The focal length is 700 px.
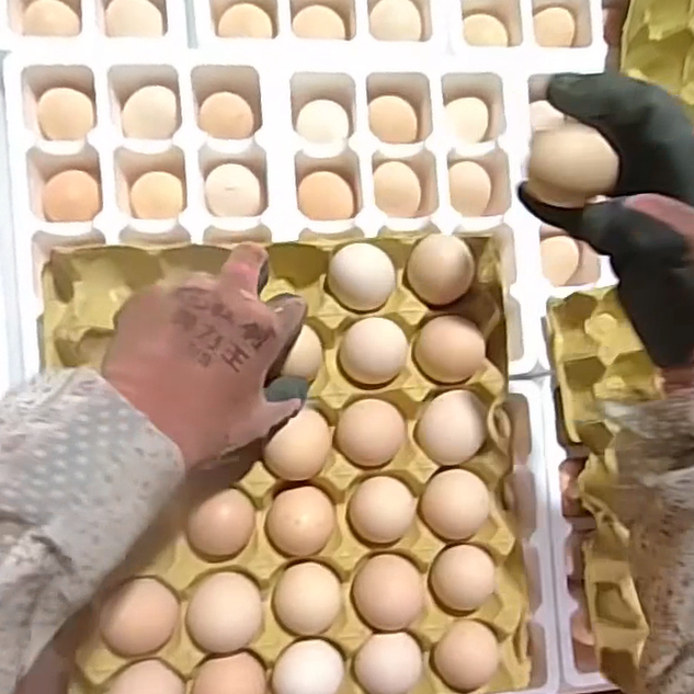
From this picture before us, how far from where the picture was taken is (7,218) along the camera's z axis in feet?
1.656

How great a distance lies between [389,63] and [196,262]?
23.5 cm

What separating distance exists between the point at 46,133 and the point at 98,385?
1.025 feet

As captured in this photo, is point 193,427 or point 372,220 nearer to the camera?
point 193,427

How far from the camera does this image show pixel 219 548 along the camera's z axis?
409 mm

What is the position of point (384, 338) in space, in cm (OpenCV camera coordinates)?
(2.4, -0.3, 43.5)

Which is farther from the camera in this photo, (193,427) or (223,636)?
(223,636)

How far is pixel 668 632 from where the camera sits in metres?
0.323

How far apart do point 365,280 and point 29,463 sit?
225 millimetres

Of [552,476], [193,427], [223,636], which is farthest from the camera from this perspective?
[552,476]

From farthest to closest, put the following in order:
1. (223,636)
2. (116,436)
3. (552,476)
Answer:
(552,476)
(223,636)
(116,436)

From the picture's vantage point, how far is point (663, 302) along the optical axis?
0.995 feet

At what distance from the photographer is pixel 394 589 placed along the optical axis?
0.414 metres

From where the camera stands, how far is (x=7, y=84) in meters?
0.515

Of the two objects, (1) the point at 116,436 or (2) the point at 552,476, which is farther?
(2) the point at 552,476

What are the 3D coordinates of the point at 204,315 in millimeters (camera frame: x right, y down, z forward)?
(-67, -13, 344)

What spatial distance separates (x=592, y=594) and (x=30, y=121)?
53.6cm

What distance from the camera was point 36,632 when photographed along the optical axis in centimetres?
31.3

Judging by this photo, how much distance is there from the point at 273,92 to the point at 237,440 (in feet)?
0.956

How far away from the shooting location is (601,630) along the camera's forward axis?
1.634ft

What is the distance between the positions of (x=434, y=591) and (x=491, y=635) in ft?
0.147

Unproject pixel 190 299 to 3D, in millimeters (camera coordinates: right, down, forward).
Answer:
(-75, -20, 350)

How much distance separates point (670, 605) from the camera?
0.323 m
